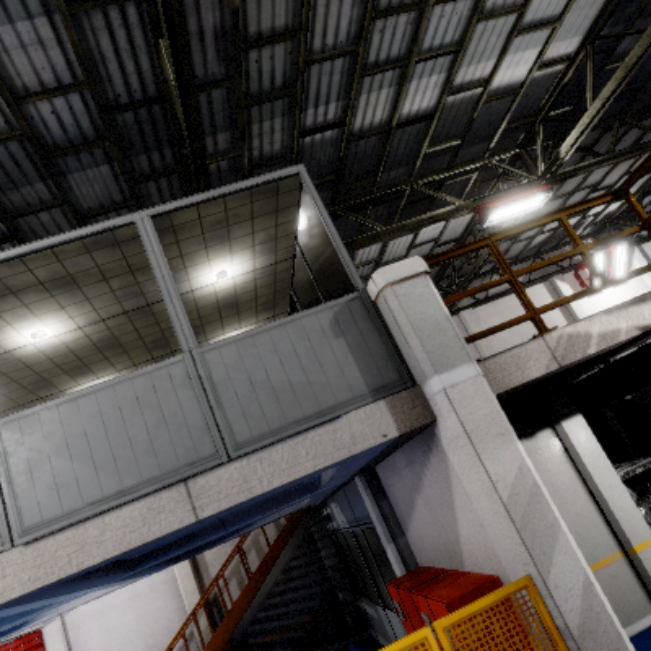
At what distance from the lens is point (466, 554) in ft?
19.2

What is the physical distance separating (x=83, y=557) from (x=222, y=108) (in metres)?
6.19

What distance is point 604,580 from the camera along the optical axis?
8207 mm

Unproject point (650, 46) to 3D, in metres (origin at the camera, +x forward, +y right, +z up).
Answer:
(8.85, 5.26, 4.51)

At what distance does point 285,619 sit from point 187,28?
1467cm

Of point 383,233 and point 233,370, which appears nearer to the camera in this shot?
point 233,370

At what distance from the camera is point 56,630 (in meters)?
13.8

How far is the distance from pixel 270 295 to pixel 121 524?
5137 mm

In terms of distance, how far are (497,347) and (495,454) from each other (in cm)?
1469

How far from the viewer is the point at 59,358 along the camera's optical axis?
7882 mm

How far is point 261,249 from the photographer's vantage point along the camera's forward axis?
755cm

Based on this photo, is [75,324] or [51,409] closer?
[51,409]

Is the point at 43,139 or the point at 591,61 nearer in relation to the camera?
the point at 43,139

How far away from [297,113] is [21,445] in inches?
244

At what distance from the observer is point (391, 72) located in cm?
856

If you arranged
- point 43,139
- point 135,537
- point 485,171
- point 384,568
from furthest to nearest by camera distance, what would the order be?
1. point 384,568
2. point 485,171
3. point 43,139
4. point 135,537

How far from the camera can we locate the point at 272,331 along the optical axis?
17.9 feet

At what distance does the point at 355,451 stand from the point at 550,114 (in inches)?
391

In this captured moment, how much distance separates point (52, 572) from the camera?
432 centimetres

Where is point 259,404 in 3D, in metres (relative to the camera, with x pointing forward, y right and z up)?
(5.13, -0.66, -0.80)

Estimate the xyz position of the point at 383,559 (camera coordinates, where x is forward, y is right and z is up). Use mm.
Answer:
(15609, 1740, -7128)

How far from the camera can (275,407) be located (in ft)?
16.9

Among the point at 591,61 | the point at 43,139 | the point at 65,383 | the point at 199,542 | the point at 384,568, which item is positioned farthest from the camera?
the point at 384,568
